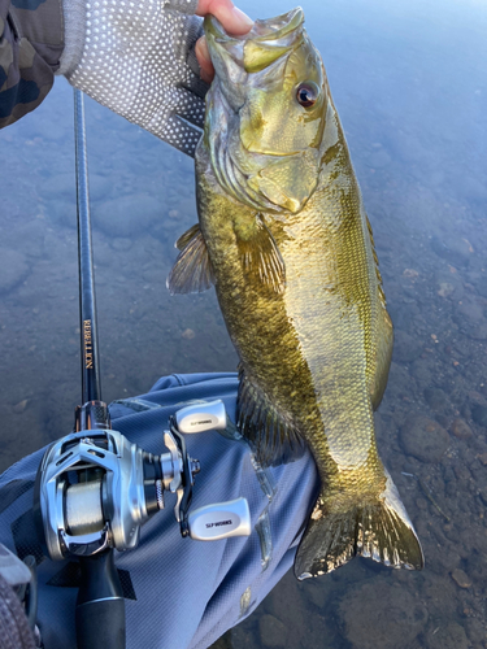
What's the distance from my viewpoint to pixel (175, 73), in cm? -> 44.8 cm
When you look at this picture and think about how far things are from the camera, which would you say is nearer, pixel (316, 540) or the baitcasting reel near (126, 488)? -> the baitcasting reel near (126, 488)
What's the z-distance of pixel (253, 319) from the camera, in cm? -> 41.2 cm
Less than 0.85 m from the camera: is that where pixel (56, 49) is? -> yes
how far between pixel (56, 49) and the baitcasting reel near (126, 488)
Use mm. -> 300 mm
